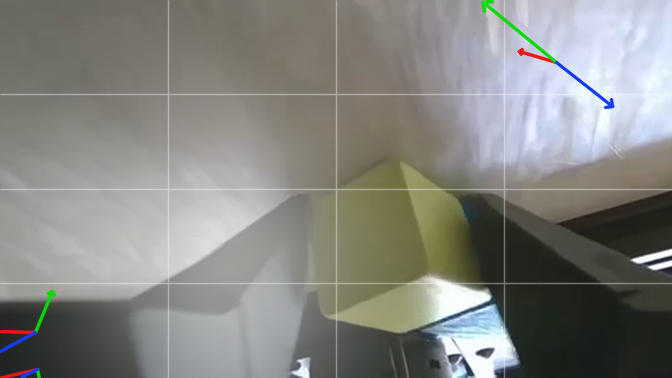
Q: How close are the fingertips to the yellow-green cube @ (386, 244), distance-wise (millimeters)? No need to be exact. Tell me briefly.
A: The gap between the jaw tips and the yellow-green cube @ (386, 244) is about 19 millimeters.
